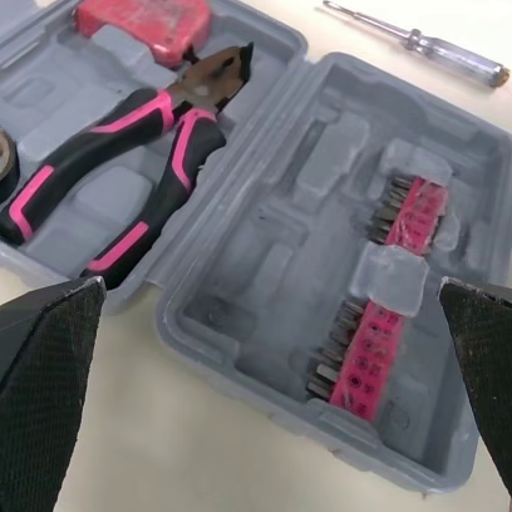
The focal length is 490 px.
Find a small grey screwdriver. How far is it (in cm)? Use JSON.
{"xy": [491, 73], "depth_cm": 31.1}
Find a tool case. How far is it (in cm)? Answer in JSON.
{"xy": [256, 262], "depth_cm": 19.8}
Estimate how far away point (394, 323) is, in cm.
18.4
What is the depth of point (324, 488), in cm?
16.3
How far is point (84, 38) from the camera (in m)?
0.247
